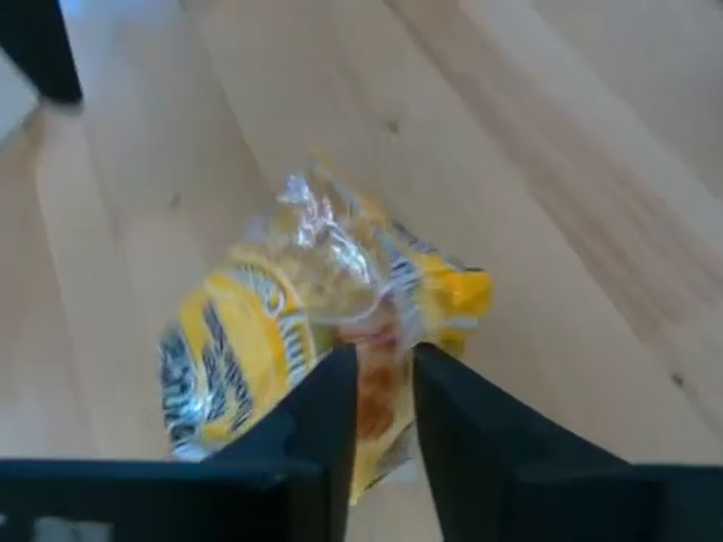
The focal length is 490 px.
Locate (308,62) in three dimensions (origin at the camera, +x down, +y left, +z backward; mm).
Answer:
(-108, 28, -252)

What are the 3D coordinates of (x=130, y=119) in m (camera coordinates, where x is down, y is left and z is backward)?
(-0.092, 0.141, -0.289)

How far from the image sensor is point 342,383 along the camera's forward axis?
83mm

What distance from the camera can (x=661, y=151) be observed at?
184mm

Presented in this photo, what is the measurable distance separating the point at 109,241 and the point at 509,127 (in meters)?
0.22

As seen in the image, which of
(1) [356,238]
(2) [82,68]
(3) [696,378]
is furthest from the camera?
(2) [82,68]

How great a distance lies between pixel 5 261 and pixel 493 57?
31.0 centimetres

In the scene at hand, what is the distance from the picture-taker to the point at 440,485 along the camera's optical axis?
84 millimetres

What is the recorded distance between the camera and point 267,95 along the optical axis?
0.841ft

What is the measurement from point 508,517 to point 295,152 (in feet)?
0.68

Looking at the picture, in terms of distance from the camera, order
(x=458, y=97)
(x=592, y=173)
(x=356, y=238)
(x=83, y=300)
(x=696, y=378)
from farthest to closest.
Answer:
(x=83, y=300) → (x=458, y=97) → (x=592, y=173) → (x=696, y=378) → (x=356, y=238)

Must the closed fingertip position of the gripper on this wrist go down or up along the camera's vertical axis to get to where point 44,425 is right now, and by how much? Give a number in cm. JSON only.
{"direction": "down", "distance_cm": 6.4}

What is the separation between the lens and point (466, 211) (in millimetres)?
203

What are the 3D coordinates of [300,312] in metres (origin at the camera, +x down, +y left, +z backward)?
(0.010, 0.015, -0.116)

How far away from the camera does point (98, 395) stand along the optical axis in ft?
0.81

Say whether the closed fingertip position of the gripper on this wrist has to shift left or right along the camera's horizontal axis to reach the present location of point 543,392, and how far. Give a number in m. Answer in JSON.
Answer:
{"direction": "right", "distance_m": 0.060}

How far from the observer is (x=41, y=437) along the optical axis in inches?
9.95

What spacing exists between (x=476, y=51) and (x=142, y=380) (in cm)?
22.3

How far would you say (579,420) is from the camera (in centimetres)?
17.1

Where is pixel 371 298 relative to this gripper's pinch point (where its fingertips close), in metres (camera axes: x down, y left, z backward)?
(-0.014, 0.002, -0.002)

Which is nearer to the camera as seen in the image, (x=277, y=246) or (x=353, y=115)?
(x=277, y=246)

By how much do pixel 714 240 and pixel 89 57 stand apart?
36.5 centimetres

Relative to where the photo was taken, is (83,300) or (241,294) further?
(83,300)

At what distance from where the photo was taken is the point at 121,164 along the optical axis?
28.3cm

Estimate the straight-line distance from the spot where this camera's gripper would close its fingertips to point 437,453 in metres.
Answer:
0.03

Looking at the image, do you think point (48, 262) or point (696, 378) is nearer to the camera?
point (696, 378)
